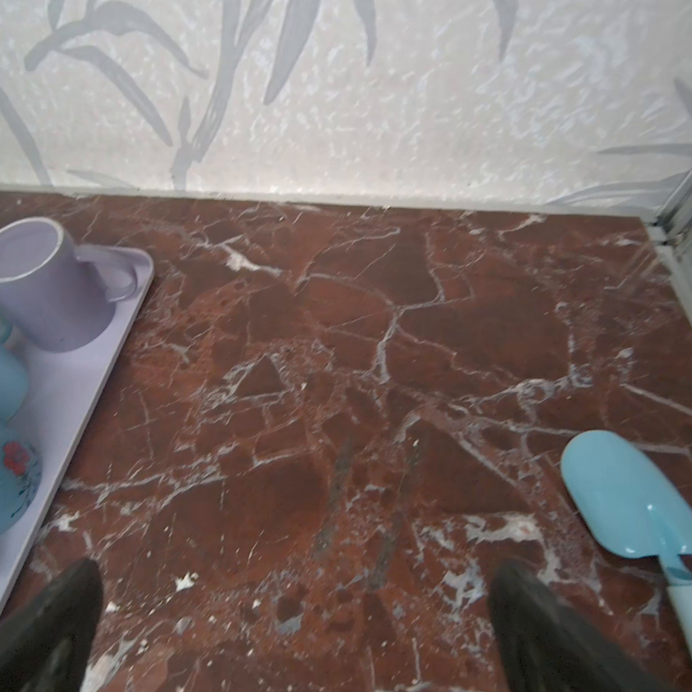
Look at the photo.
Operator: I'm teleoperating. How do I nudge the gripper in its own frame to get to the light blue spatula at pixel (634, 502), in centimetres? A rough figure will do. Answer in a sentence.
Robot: It's 24 cm right, 12 cm down and 13 cm forward in the gripper's frame.
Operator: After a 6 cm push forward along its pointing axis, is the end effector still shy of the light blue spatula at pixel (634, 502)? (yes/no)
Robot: yes
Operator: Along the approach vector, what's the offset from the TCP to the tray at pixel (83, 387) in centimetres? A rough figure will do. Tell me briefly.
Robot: 25 cm forward.
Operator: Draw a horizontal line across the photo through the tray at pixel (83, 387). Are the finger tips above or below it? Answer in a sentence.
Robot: In the photo, the finger tips are below the tray at pixel (83, 387).
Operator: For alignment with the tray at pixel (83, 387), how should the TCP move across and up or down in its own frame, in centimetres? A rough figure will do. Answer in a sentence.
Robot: Aligning the claw with the tray at pixel (83, 387) in the gripper's frame takes 18 cm left and 10 cm down.
